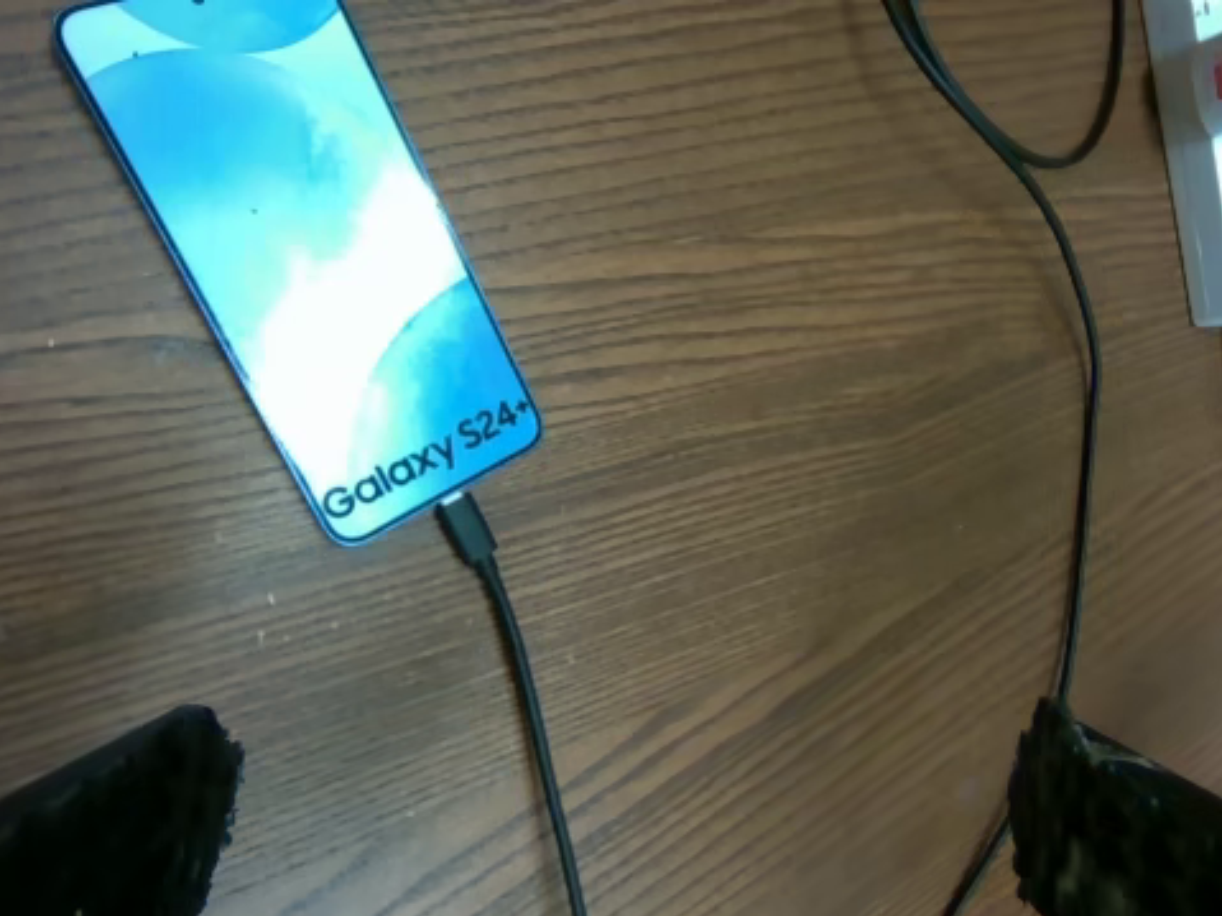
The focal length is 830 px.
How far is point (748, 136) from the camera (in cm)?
32.1
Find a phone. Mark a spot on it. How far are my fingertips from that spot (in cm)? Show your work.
Where the fingertips would meet: at (626, 754), depth: about 9.5 cm
Phone: at (233, 90), depth: about 22.7 cm
Ahead = object depth - fingertip depth = 22.7 - 9.5 = 13.2 cm
Right of the fingertips: about -11.0 cm
Down from the fingertips: about -13.6 cm
Straight-line distance = sqrt(ahead^2 + right^2 + down^2) = sqrt(13.2^2 + (-11.0)^2 + (-13.6)^2) = 21.9 cm
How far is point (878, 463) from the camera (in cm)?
35.3
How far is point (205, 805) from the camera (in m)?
0.09
